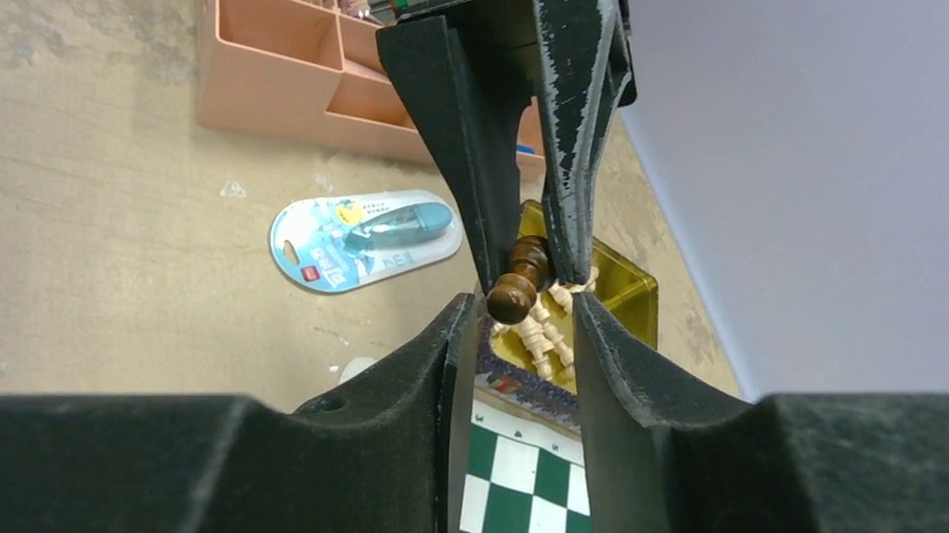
Prompt: Can you tell me the distance from the gripper's fingers to the small dark pawn?
Response: 0.4 inches

